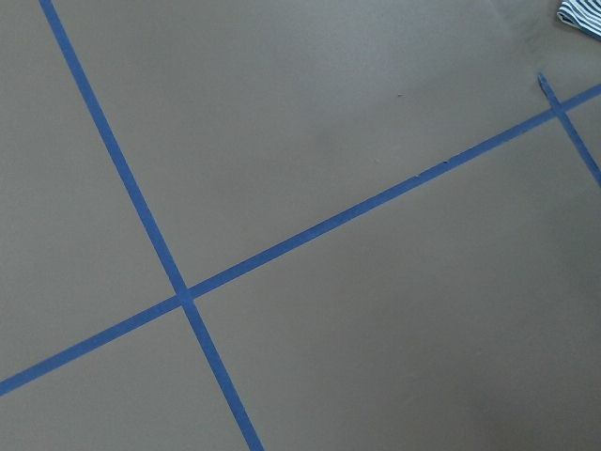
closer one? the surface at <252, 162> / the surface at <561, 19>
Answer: The surface at <252, 162>
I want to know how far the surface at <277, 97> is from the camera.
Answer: 40.3 cm
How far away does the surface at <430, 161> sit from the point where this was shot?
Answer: 41.0 cm
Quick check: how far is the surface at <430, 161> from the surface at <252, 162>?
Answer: 16.6 cm
